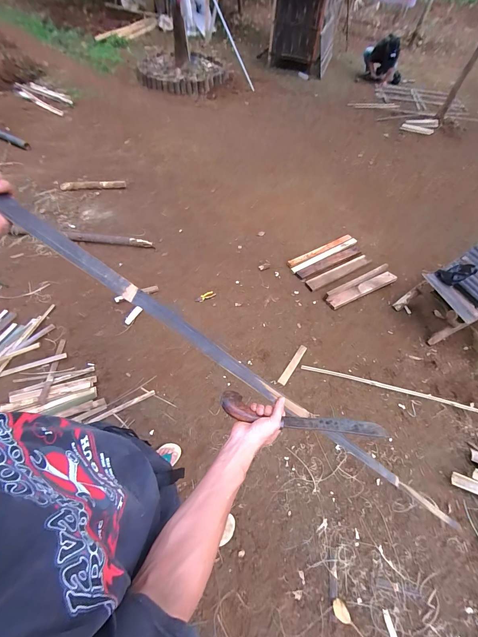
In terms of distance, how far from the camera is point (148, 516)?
1.411ft

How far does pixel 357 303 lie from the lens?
2.076 m

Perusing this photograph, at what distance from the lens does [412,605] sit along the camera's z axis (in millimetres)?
1107

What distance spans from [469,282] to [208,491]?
2124 mm

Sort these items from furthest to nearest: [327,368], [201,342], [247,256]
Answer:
[247,256] → [327,368] → [201,342]

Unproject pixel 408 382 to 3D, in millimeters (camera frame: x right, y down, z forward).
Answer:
(1069, 400, 1704)

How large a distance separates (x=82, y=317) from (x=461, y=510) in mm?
2295

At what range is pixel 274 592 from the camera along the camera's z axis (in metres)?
1.093

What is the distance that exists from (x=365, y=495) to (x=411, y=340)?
1122 millimetres

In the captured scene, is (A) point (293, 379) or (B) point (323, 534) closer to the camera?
(B) point (323, 534)

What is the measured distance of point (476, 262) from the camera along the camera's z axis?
177.2 cm

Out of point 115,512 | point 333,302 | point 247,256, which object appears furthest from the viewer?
point 247,256

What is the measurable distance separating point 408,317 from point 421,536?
1.370 m

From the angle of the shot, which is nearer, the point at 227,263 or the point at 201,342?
the point at 201,342

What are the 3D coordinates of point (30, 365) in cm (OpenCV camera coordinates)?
(-113.4, 25.1, 150.2)

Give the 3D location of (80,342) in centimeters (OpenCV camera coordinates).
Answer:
(-94.6, 13.9, 163.7)

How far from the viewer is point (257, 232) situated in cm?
255.1

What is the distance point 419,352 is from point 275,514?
1.432 metres

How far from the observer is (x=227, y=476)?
1.537 feet

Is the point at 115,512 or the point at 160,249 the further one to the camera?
the point at 160,249

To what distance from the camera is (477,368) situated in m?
1.824

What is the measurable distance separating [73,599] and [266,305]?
72.21 inches

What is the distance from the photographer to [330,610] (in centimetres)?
108.4
